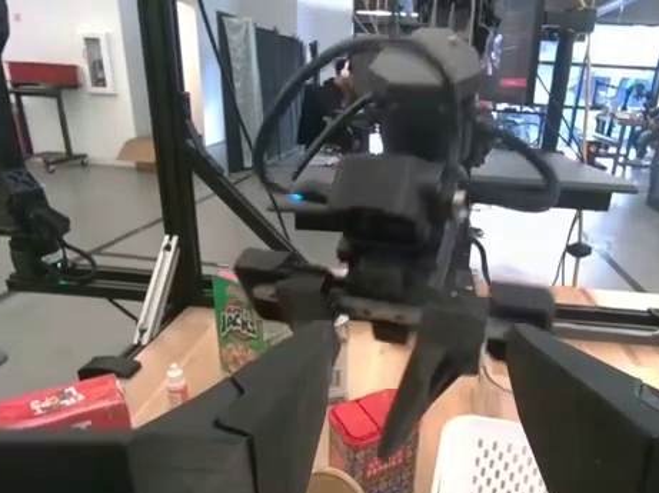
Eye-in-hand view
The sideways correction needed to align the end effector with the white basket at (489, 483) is 7.3 cm to the right.
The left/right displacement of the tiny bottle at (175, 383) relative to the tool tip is 22.0 cm to the left.
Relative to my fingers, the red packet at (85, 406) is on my left.
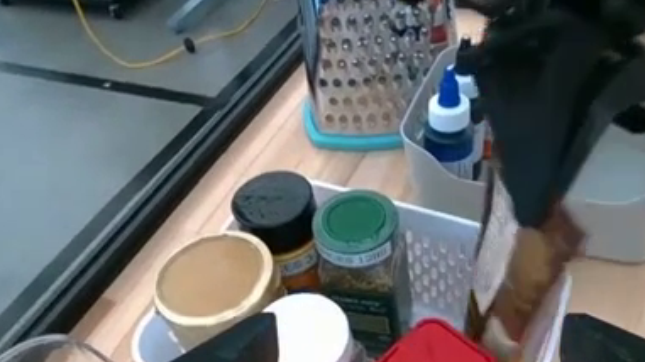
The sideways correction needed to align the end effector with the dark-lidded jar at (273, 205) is 6.4 cm to the left.
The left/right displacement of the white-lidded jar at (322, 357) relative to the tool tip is 3.2 cm to the left.
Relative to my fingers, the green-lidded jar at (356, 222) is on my left.
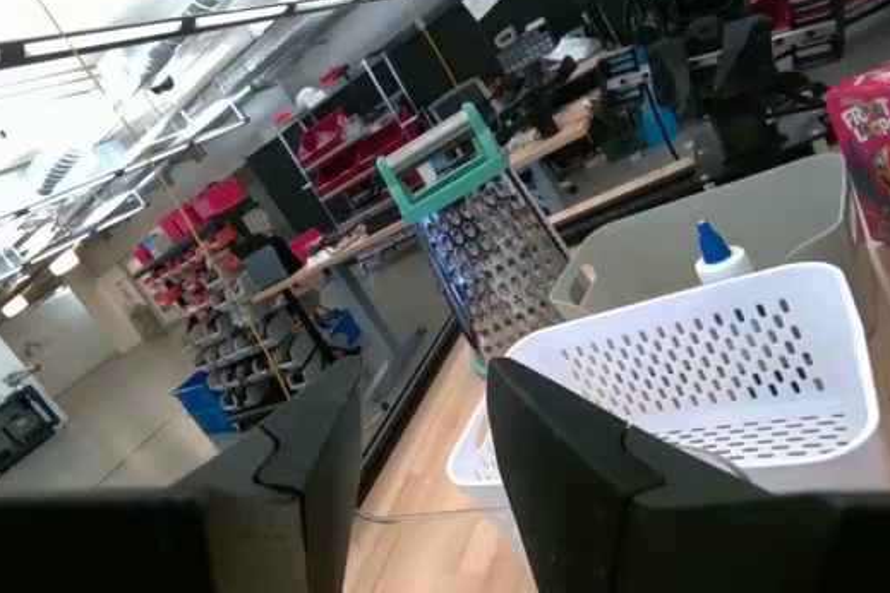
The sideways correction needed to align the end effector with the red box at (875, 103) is 30.5 cm to the right.
